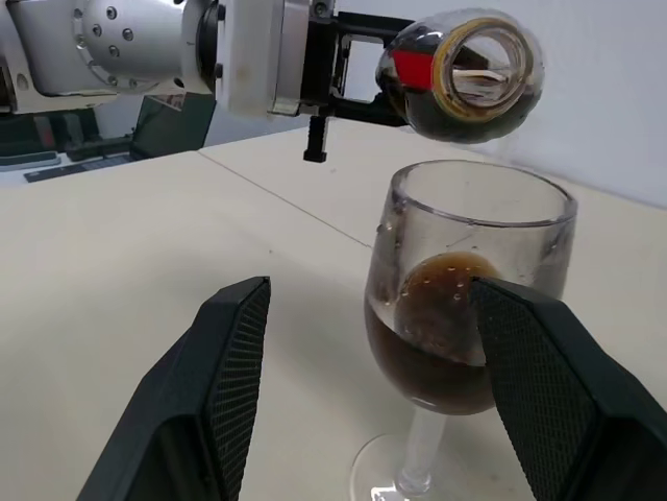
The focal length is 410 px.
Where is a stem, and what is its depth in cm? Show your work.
Position in the image: (413, 479)
Edges: (406, 449), (434, 457)
Apparent size = sqrt((434 - 406)^2 + (457 - 449)^2) = 29 px
True size ≈ 1.4 cm
Distance = focal length * true size / apparent size = 410 * 1.4 / 29 = 19.8 cm
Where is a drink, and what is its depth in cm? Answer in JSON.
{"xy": [429, 354], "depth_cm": 13.9}
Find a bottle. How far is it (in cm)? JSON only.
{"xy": [450, 72], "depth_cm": 13.6}
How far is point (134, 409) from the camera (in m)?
0.06
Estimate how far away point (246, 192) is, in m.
0.52
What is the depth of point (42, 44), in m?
0.20
